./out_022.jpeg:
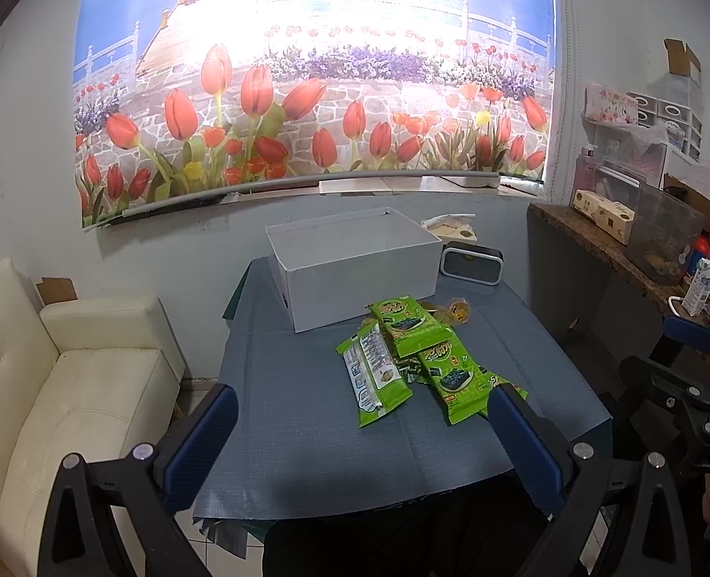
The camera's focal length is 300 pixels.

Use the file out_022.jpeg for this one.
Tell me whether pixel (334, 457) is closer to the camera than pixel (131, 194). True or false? true
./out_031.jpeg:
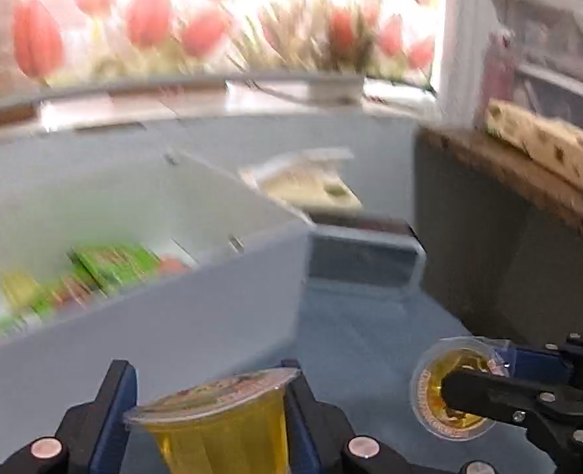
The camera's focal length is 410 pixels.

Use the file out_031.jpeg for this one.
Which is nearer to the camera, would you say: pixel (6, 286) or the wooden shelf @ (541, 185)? pixel (6, 286)
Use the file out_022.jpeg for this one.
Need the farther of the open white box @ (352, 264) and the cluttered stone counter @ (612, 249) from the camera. cluttered stone counter
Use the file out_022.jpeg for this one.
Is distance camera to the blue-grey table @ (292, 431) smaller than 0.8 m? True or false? true
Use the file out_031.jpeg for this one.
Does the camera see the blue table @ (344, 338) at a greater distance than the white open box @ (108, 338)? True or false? true
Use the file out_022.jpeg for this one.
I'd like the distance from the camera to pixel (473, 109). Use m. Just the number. 0.697
